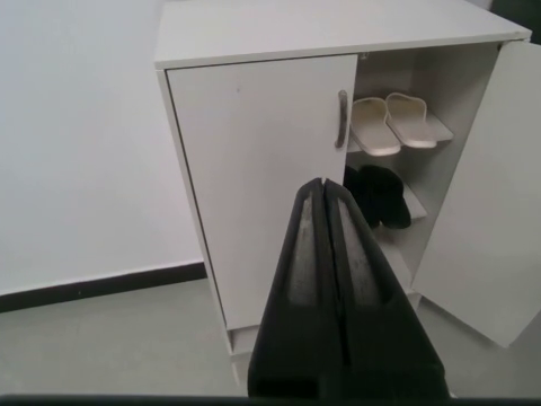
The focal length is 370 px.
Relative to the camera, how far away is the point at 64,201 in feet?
2.747

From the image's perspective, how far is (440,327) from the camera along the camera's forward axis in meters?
0.963

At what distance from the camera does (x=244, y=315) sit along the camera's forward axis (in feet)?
2.599

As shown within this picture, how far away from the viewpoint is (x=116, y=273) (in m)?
1.019

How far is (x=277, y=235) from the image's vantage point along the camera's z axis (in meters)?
0.639

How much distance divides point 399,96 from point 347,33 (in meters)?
0.256

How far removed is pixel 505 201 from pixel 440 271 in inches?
9.51

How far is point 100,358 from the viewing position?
3.073 feet

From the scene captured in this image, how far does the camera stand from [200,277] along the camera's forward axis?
107.3cm

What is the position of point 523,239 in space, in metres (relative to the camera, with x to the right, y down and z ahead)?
(0.435, 0.063, 0.601)

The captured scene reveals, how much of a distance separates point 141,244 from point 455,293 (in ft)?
2.515

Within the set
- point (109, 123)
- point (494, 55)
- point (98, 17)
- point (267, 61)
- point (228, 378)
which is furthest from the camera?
point (228, 378)

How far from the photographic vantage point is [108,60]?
66.2 cm

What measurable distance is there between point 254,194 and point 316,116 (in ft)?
0.499

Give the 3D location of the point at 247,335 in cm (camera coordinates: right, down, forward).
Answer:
(-5.8, 33.9, 94.3)

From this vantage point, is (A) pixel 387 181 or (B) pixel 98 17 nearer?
(B) pixel 98 17

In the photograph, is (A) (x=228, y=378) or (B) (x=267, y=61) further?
(A) (x=228, y=378)

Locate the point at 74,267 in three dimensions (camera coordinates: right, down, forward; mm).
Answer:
(-505, 168, 980)

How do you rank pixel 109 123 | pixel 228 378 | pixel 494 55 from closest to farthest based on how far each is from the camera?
pixel 494 55 < pixel 109 123 < pixel 228 378

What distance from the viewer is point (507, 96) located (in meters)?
0.519

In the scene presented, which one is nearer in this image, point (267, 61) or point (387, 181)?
point (267, 61)

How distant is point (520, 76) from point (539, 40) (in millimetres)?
194

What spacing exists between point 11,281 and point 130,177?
46.0 cm
